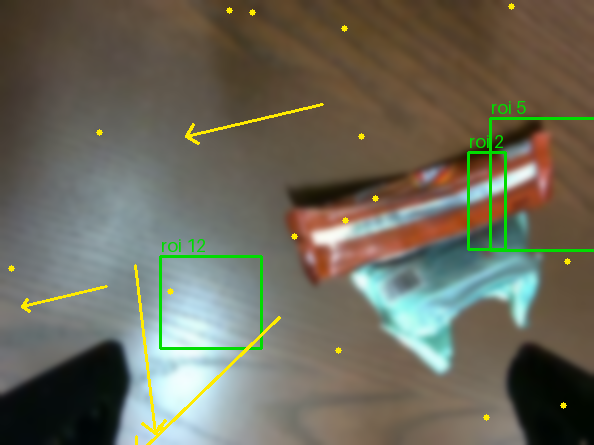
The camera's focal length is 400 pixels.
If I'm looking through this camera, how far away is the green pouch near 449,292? 23.5 cm
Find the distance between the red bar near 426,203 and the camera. 24.0 cm
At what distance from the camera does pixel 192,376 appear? 27.4 cm
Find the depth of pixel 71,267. 23.7 cm
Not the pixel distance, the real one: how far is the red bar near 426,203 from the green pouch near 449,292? 5.5 cm
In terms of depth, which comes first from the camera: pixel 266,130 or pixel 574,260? Pixel 266,130
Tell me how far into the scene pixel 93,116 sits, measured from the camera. 21.4 cm
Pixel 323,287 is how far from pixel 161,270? 10.3 cm
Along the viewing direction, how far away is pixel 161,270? 24.7 cm
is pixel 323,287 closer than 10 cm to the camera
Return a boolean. False
